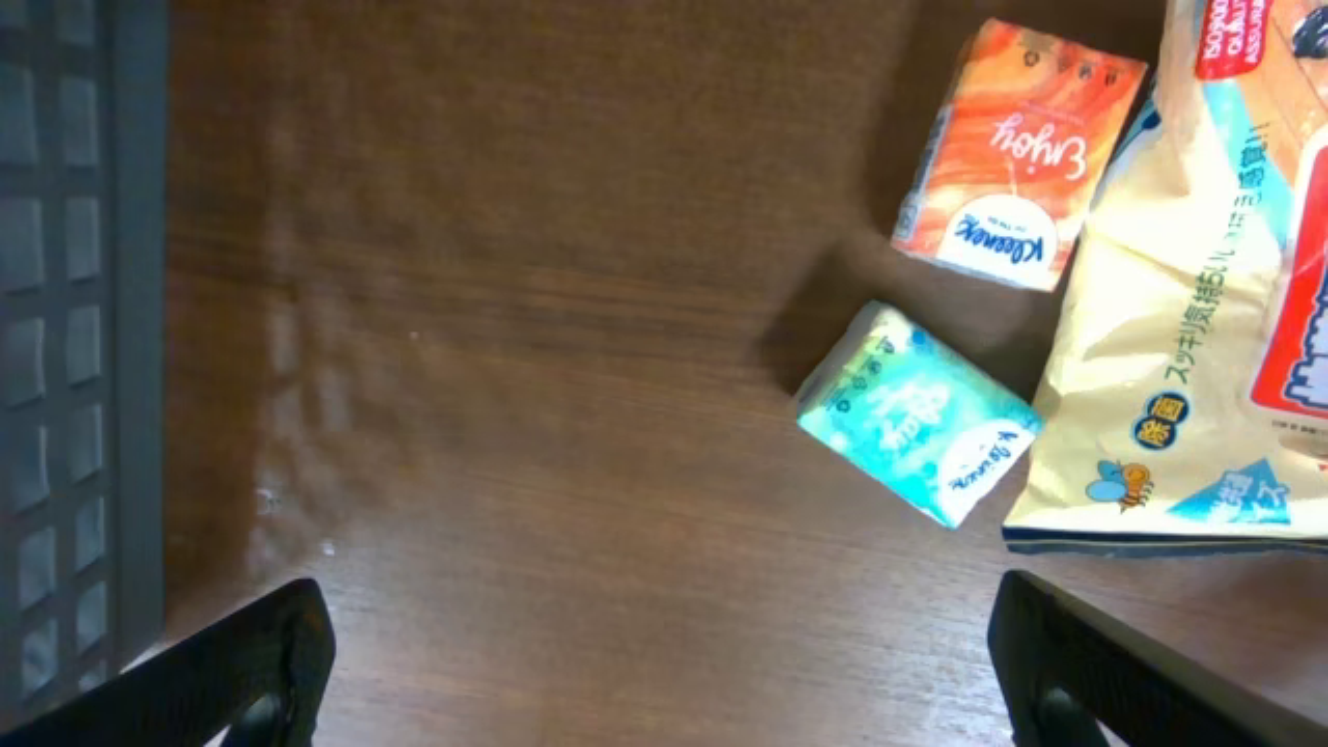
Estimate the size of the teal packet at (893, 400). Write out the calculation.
True size: about 7.5 cm
Edge pixels: (829, 354), (999, 477)
Apparent size = sqrt((999 - 829)^2 + (477 - 354)^2) = 210 px
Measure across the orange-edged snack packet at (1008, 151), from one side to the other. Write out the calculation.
True size: about 5.4 cm
Edge pixels: (937, 122), (1095, 187)
Apparent size = sqrt((1095 - 937)^2 + (187 - 122)^2) = 171 px
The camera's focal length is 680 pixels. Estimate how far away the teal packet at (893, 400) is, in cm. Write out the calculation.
Depth = focal length * true size / apparent size = 680 * 7.5 / 210 = 24.3 cm
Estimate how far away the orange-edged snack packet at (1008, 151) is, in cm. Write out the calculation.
Depth = focal length * true size / apparent size = 680 * 5.4 / 171 = 21.5 cm
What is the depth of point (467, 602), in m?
0.30
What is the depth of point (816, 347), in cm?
26.3
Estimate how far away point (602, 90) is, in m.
0.25
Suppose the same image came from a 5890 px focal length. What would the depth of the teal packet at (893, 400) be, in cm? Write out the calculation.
Depth = focal length * true size / apparent size = 5890 * 7.5 / 210 = 210.4 cm
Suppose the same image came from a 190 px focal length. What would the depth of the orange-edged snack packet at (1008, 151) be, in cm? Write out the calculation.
Depth = focal length * true size / apparent size = 190 * 5.4 / 171 = 6.0 cm
